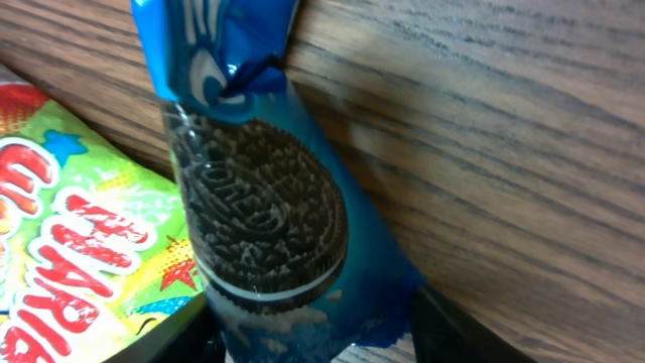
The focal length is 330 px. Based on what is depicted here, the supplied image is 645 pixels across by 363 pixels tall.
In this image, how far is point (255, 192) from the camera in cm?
6.2

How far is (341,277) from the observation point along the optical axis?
73 millimetres

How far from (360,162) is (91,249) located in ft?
0.275

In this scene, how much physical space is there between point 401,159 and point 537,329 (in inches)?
2.63

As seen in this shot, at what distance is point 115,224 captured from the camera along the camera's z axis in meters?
0.094

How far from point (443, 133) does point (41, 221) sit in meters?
0.120

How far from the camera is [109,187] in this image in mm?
94

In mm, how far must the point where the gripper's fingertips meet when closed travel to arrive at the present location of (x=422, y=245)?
35

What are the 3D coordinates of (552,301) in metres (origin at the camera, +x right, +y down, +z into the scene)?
(0.070, 0.036, 0.096)

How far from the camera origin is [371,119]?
95mm

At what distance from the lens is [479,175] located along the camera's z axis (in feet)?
0.306

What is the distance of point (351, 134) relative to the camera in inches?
3.81

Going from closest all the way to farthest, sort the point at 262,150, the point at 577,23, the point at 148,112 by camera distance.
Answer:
the point at 262,150 → the point at 577,23 → the point at 148,112

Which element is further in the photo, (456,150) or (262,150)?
(456,150)

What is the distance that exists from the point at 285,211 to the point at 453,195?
55mm

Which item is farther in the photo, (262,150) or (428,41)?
(428,41)

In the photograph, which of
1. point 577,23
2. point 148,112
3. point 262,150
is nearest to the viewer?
point 262,150

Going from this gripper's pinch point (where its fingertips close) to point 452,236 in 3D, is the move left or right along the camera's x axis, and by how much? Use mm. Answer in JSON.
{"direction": "right", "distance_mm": 40}

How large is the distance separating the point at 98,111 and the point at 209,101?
7.3cm

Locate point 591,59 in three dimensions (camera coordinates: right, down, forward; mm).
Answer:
(70, -31, 84)

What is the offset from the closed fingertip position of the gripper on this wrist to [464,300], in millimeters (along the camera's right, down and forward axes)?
(45, 3, 6)

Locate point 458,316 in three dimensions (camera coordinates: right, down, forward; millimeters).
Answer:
(30, 30, 71)

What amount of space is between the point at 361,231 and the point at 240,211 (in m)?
0.030

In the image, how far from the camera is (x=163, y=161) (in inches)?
4.27

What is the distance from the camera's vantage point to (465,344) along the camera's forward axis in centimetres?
6.2
